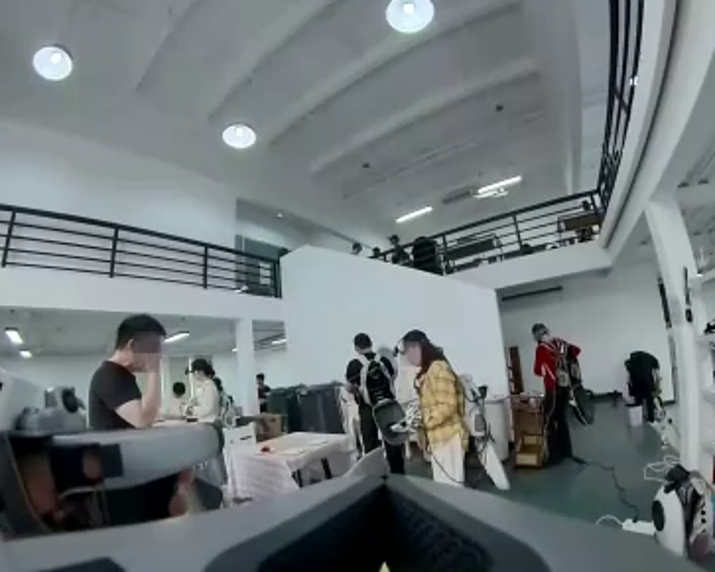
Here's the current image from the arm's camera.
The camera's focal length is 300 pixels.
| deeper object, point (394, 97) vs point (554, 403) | Point (394, 97) |
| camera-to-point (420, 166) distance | 7.54 m |
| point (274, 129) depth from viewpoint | 6.07 m |
